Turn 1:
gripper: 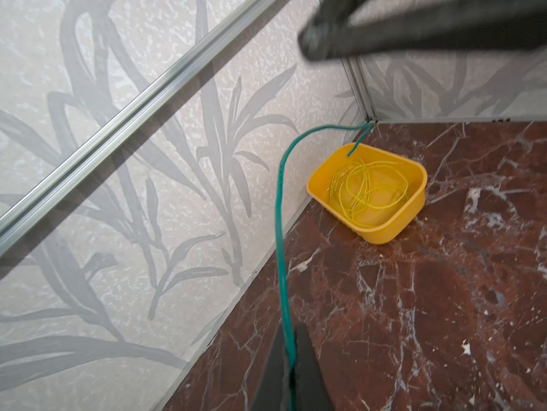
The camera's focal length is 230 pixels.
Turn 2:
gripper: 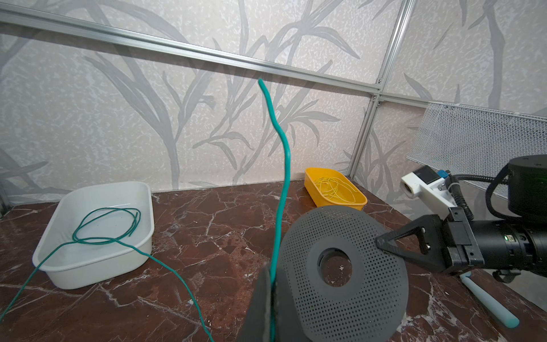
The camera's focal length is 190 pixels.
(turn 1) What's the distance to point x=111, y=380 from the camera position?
~18.8 inches.
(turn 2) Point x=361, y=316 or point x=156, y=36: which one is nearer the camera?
Point x=361, y=316.
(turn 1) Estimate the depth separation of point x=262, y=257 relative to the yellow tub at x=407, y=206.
~9.9 inches.
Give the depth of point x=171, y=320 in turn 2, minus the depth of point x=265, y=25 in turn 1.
-7.1 inches.
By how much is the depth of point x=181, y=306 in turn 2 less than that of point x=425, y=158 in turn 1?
5.5 inches.
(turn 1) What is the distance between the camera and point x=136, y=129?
~14.8 inches.
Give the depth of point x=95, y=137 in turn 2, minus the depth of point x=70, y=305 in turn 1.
3.7 inches.
